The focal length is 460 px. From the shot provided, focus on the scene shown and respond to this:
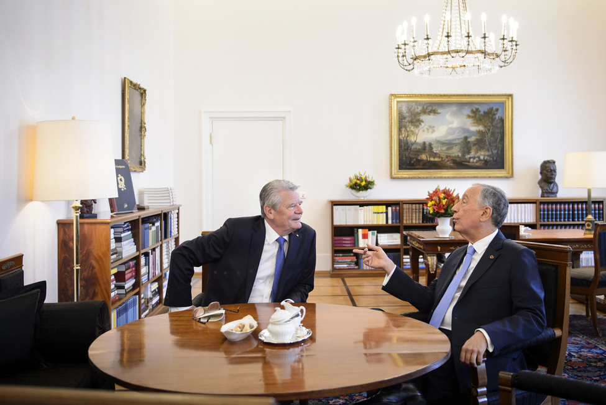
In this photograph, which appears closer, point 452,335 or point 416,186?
point 452,335

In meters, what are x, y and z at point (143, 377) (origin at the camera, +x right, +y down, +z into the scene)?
(-0.45, 0.50, 1.29)

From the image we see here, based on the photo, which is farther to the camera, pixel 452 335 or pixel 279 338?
pixel 452 335

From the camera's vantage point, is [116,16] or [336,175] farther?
[336,175]

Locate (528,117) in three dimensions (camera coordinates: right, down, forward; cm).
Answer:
(329, -123, 665)

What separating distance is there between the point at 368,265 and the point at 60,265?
7.36 feet

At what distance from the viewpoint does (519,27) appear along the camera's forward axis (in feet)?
21.8

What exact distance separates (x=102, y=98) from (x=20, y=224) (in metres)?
1.67

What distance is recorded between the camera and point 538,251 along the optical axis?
7.14 ft

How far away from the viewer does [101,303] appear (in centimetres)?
228

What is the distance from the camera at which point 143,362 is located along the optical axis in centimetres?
141

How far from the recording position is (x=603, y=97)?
6.64 metres

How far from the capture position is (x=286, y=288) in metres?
2.56

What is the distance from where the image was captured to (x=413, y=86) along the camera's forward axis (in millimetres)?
6609

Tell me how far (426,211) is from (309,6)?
11.1 ft

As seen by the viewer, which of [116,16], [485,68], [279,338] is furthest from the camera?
[485,68]

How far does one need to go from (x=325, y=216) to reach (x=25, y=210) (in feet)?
14.2

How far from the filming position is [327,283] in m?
6.05

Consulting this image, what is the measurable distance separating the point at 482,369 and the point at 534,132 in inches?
231

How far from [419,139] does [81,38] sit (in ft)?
15.0

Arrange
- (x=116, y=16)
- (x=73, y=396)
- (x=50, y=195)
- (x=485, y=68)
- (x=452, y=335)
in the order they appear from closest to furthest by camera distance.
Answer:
(x=73, y=396)
(x=452, y=335)
(x=50, y=195)
(x=116, y=16)
(x=485, y=68)

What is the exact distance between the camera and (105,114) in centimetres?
418

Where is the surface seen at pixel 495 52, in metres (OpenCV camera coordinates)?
(1.83, -1.43, 4.34)
